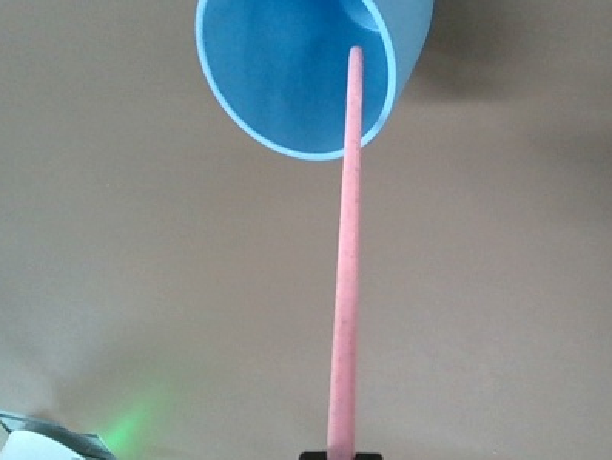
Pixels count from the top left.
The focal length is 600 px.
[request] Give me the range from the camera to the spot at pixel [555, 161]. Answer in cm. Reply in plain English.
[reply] Maybe 31 centimeters.
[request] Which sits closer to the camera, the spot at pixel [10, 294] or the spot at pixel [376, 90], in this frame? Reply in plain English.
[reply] The spot at pixel [376, 90] sits closer.
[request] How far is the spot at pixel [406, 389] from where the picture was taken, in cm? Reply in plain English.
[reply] It's about 48 centimeters away.
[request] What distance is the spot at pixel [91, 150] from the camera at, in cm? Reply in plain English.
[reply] About 43 centimeters.
